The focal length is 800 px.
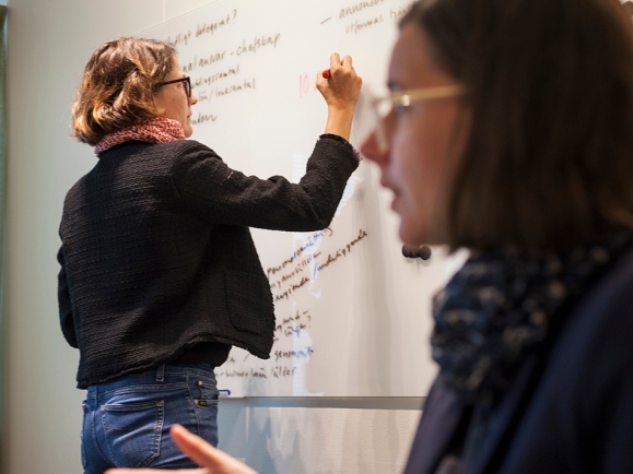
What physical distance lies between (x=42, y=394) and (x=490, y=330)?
2.61 meters

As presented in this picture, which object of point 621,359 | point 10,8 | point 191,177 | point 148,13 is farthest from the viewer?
point 10,8

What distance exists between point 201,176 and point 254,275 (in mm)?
242

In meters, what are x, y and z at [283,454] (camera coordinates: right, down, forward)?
(-0.08, 0.53, 1.96)

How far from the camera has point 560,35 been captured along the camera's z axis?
59 centimetres

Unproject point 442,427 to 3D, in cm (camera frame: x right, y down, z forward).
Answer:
(11, 17, 69)

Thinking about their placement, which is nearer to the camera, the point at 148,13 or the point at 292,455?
the point at 292,455

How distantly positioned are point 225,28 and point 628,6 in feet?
3.94

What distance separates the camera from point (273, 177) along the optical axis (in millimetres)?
1515

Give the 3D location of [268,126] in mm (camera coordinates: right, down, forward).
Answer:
(-124, -286, 2066)

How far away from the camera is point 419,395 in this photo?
1.67 metres

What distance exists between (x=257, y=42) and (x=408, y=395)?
103cm

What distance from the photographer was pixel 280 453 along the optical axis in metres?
1.96

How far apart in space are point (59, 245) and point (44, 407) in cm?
58

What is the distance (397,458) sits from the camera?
1.70 meters

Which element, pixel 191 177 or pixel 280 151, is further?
pixel 280 151

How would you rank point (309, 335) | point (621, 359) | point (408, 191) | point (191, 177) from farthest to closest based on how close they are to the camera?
1. point (309, 335)
2. point (191, 177)
3. point (408, 191)
4. point (621, 359)

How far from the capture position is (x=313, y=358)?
189 centimetres

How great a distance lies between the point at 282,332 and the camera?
199cm

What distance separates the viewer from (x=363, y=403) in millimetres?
1773

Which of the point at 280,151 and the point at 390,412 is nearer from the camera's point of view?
the point at 390,412

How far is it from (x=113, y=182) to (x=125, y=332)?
293mm

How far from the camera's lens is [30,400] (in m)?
2.95
